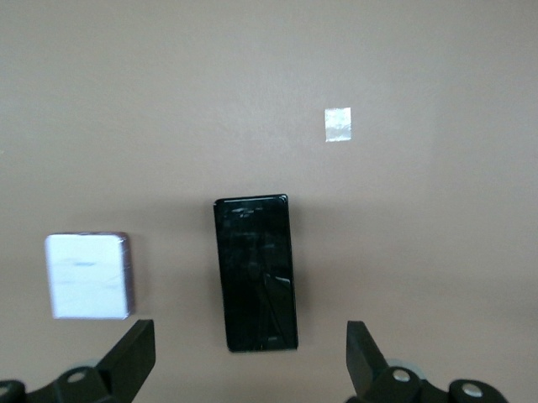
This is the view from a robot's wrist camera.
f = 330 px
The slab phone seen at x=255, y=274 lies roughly 14.6 cm from the fingertips.
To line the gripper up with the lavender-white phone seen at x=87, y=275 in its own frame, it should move 17.0 cm left and 2.0 cm down.
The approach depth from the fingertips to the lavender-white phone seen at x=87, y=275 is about 15.1 cm.
